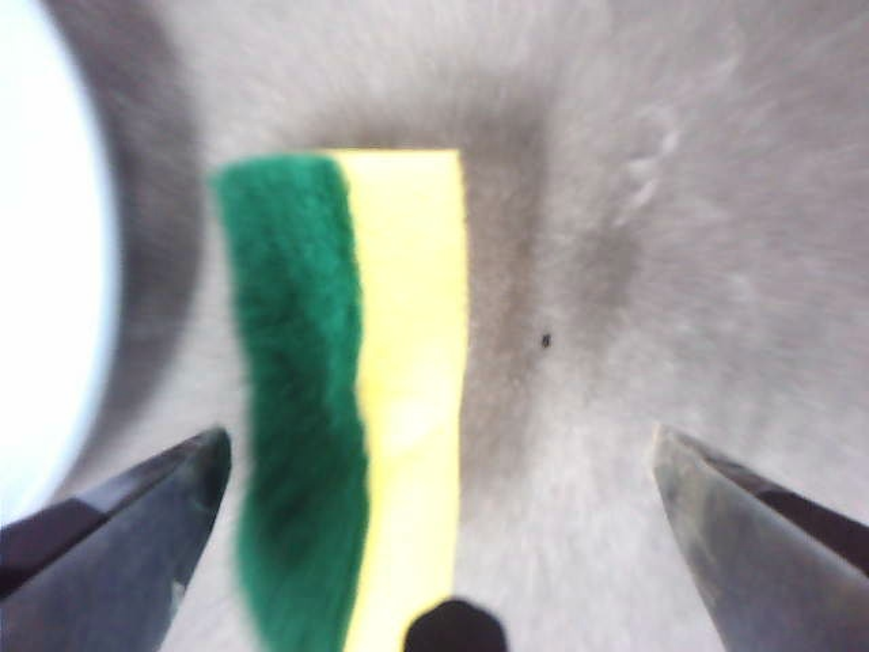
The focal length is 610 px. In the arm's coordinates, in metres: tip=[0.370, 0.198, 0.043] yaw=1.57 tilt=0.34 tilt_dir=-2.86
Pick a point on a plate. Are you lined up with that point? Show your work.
Plate: pixel (34, 272)
Going straight down, the gripper lands at: (448, 432)
Gap right in the image: about -0.116 m
Gap up in the image: about 0.037 m
Image right, in the arm's axes = (cos(yaw), sin(yaw)) = (cos(1.57), sin(1.57)) = (0.001, 1.000)
Image up, in the arm's axes = (-sin(yaw), cos(yaw)) = (-1.000, 0.001)
Move = gap right * image right + gap up * image up = -0.116 * (0.001, 1.000) + 0.037 * (-1.000, 0.001) = (-0.037, -0.116) m
New position = tip + move = (0.370, 0.198) + (-0.037, -0.116) = (0.333, 0.082) m
Distance to move = sqrt((-0.037)^2 + (-0.116)^2) = 0.122 m
Lined up (within 0.02 m)? 0.122 >= 0.02, so no
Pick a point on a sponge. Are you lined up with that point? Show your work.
Sponge: pixel (355, 450)
Going straight down, the gripper lands at: (448, 432)
Gap right in the image: about -0.022 m
Gap up in the image: about -0.004 m
Image right, in the arm's axes = (cos(yaw), sin(yaw)) = (cos(1.57), sin(1.57)) = (0.001, 1.000)
Image up, in the arm's axes = (-sin(yaw), cos(yaw)) = (-1.000, 0.001)
Move = gap right * image right + gap up * image up = -0.022 * (0.001, 1.000) + (-0.004) * (-1.000, 0.001) = (0.004, -0.022) m
New position = tip + move = (0.370, 0.198) + (0.004, -0.022) = (0.374, 0.176) m
Distance to move = sqrt(0.004^2 + (-0.022)^2) = 0.022 m
Lined up (within 0.02 m)? 0.022 >= 0.02, so no
